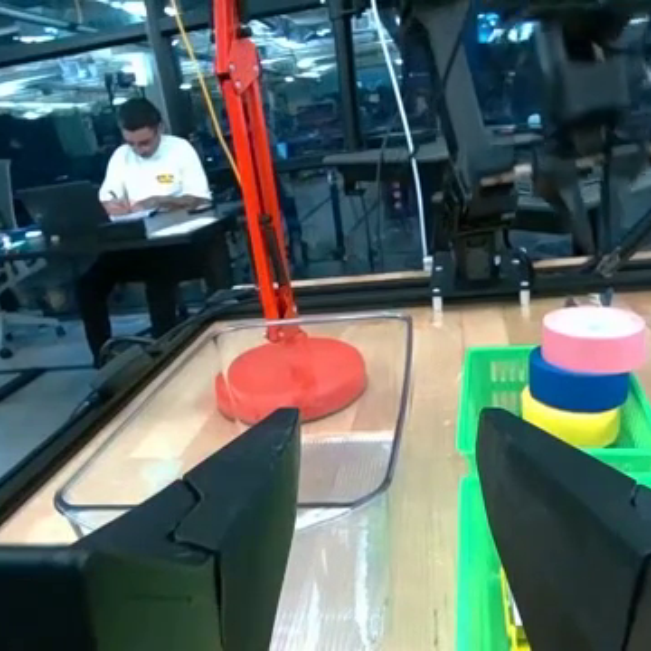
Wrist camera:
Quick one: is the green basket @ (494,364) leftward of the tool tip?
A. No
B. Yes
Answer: A. No
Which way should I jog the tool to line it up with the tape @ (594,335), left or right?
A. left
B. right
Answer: B. right
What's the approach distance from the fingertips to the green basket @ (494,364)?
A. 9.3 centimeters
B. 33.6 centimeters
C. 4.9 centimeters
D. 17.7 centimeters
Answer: B. 33.6 centimeters
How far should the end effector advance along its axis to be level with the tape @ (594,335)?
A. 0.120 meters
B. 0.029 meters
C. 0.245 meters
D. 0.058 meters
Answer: C. 0.245 meters
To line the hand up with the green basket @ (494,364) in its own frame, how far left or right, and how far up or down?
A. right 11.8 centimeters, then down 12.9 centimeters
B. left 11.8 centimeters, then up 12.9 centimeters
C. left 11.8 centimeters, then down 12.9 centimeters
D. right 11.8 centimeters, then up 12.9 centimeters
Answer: A. right 11.8 centimeters, then down 12.9 centimeters
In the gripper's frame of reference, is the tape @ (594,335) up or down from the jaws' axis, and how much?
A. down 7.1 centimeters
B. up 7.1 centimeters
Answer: A. down 7.1 centimeters
